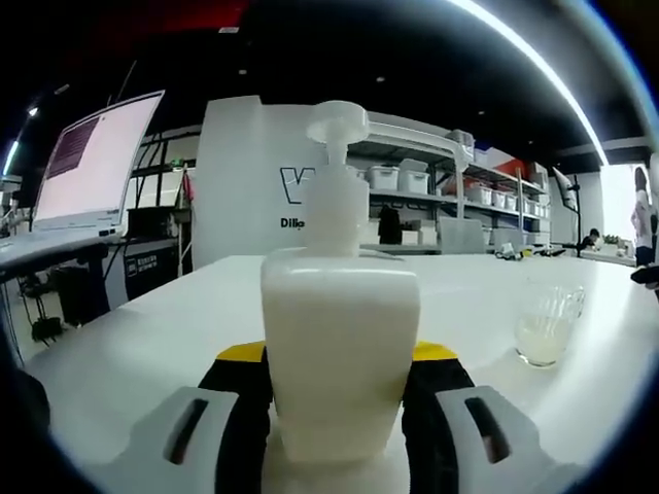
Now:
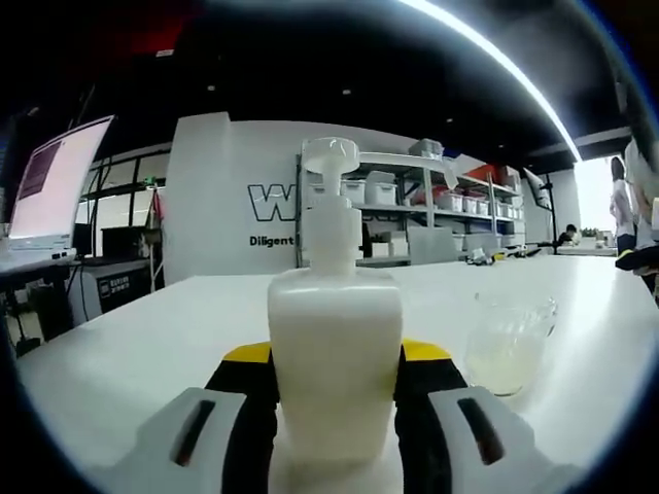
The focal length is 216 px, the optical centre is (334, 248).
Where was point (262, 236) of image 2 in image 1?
[293, 218]
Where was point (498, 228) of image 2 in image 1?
[525, 225]
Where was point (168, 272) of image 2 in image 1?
[196, 251]
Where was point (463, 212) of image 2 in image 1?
[492, 206]
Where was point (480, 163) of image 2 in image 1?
[510, 157]
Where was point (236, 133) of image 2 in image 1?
[268, 116]
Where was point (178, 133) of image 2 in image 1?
[208, 115]
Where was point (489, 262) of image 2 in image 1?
[517, 258]
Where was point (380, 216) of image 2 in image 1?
[411, 204]
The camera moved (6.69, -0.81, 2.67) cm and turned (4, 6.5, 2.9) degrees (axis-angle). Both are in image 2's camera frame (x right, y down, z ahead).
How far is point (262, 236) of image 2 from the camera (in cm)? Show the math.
Match in image 1: (293, 218)
Lens distortion: small
Without the rotation = (293, 218) rotated by (-4, -6.5, -2.9) degrees = (266, 235)
Parallax in x = 266 - 262 = 4 px, too small to triangulate
Estimated depth: about 249.3 cm
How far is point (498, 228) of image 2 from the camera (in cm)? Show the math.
Match in image 1: (525, 225)
Lens distortion: too large to triangulate
Estimated depth: about 309.9 cm
